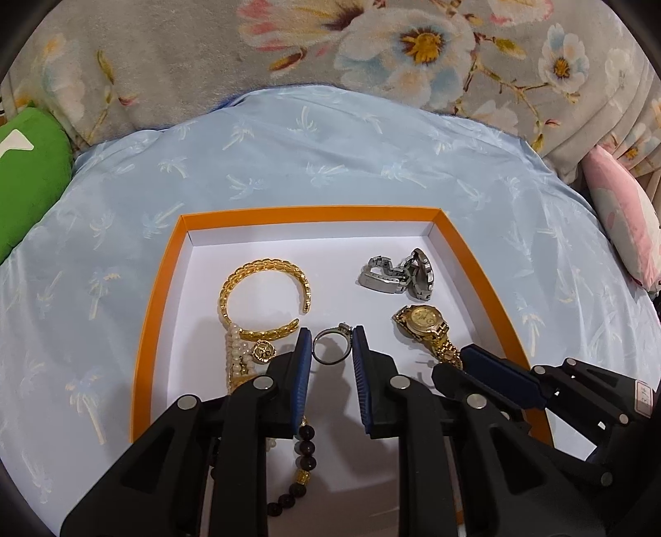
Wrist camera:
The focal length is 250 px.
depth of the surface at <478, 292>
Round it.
Roughly 16 cm.
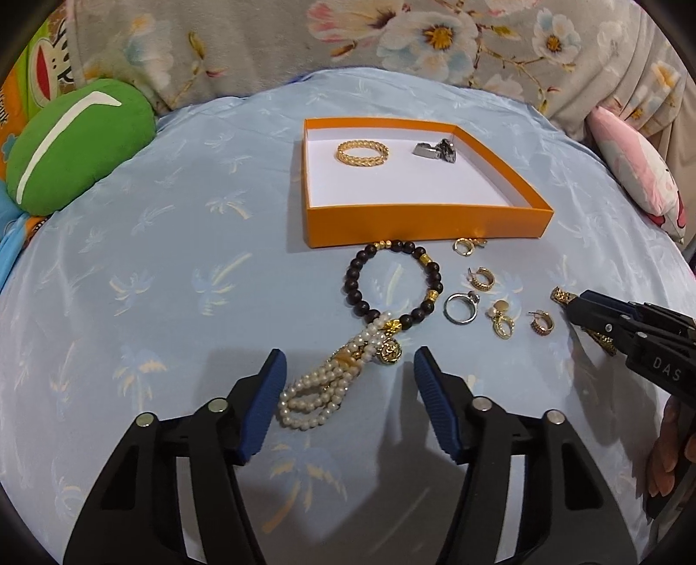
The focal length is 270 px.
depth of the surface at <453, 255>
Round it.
Roughly 18 cm.
